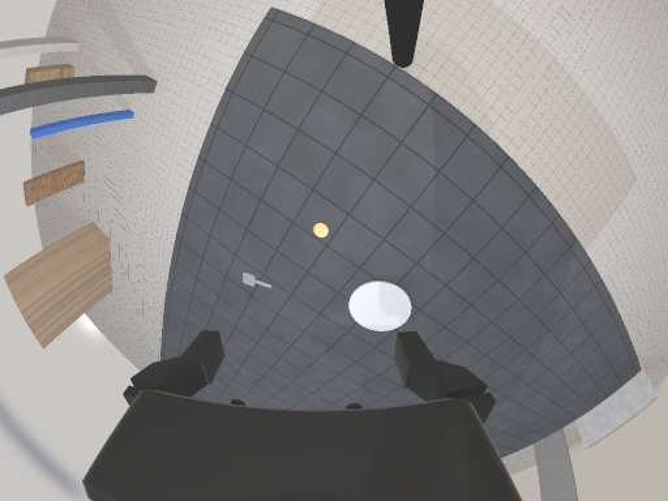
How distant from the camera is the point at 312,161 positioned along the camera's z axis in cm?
30.8

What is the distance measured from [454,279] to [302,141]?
26.8cm

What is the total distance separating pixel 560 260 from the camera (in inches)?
10.91

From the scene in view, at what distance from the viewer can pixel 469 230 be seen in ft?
0.979

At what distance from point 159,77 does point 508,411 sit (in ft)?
7.078

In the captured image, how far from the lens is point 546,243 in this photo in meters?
0.275

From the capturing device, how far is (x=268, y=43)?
0.818 ft

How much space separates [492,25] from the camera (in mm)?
694

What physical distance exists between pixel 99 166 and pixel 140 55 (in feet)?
3.391

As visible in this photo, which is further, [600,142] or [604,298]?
[600,142]

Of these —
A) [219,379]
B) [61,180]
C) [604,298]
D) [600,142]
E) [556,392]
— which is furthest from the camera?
[61,180]

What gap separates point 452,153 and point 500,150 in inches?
2.38

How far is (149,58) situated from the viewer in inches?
41.97

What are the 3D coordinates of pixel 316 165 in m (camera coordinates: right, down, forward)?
(-0.021, -0.104, 0.310)

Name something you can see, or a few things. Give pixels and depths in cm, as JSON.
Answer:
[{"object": "coaster", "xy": [380, 305], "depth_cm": 37.4}, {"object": "key", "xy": [252, 279], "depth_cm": 41.2}, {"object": "coin", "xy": [321, 230], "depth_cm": 34.5}]

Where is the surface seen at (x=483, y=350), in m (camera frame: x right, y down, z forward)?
(0.251, 0.168, 0.373)

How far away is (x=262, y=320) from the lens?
1.490ft

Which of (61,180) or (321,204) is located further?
(61,180)
